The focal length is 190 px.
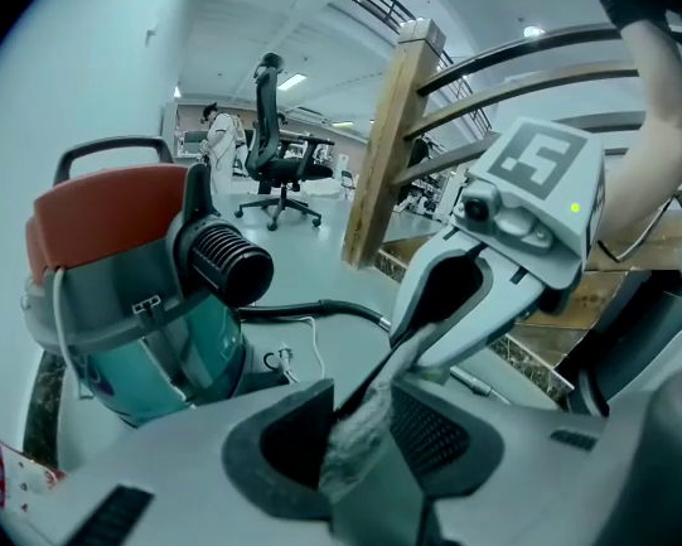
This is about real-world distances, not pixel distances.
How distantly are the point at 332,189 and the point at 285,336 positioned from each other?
13.403 ft

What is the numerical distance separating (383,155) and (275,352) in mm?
856

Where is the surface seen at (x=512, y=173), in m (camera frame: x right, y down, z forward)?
(0.107, -0.067, 0.088)

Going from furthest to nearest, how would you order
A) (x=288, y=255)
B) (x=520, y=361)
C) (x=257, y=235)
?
(x=257, y=235) → (x=288, y=255) → (x=520, y=361)

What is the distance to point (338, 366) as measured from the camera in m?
0.470

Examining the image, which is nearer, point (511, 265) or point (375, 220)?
point (511, 265)

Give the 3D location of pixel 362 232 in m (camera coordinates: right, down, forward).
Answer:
(0.105, -0.202, 0.939)

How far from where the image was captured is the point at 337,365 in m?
0.474

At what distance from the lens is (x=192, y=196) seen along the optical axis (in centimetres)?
13.8

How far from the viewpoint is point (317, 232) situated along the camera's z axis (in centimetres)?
139.5

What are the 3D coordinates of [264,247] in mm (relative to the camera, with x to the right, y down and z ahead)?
(-417, -139, 1009)

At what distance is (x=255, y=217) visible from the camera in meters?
1.452

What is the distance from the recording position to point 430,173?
0.688 m

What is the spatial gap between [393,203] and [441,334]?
35.15 inches

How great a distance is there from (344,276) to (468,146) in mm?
739

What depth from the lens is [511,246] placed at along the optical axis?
97 mm

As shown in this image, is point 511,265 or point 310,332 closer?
point 511,265

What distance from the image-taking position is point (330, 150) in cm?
557.3

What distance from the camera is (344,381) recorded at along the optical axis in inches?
17.03

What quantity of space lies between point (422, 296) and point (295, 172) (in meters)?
1.343

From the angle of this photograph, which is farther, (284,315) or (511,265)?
(284,315)

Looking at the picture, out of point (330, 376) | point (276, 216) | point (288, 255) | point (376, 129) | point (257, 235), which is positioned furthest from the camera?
point (276, 216)

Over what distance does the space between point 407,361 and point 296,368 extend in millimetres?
407
